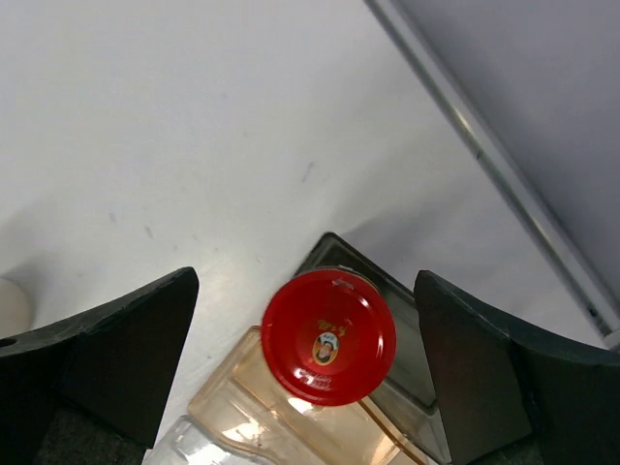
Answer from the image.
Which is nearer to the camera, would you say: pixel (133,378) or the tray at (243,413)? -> Pixel (133,378), I think.
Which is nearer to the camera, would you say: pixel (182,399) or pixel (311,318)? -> Pixel (311,318), I think.
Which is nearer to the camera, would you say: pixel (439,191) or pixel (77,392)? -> Pixel (77,392), I think.
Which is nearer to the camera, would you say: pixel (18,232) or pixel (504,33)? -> Pixel (504,33), I think.
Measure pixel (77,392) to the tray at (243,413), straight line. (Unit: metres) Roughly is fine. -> Approximately 0.27 meters.
